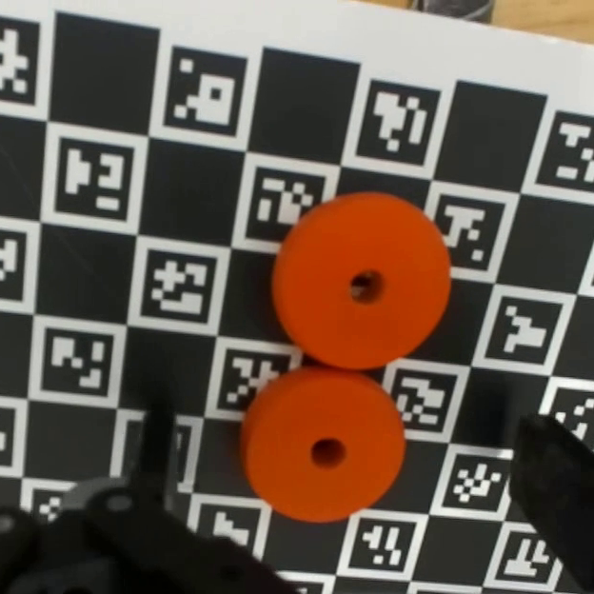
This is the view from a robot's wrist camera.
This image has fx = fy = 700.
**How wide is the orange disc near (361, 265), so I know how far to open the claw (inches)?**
My estimate is 1.4 inches.

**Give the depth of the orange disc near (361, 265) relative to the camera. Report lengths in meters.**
It's 0.142 meters away.

